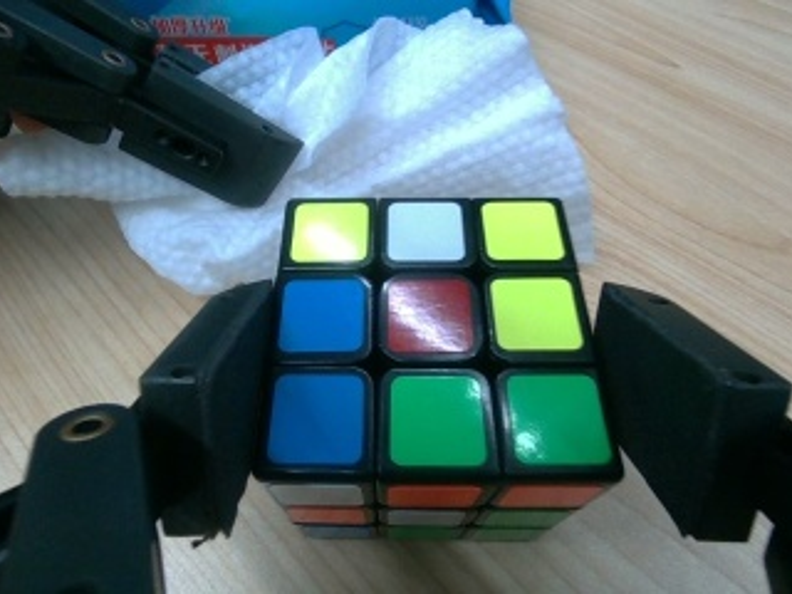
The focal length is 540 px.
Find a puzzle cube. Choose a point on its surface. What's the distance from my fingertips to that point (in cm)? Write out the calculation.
Where the fingertips would meet: at (422, 327), depth ~ 11.2 cm
Puzzle cube: at (426, 322), depth ~ 8.3 cm
Ahead = object depth - fingertip depth = 8.3 - 11.2 = -2.9 cm
Right of the fingertips ~ -0.2 cm
Down from the fingertips ~ -0.2 cm
Total distance = sqrt(ahead**2 + right**2 + down**2) = sqrt((-2.9)**2 + (-0.2)**2 + (-0.2)**2) = 2.9 cm
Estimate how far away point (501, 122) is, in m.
0.139
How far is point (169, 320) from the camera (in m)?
0.160
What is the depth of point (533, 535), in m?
0.118
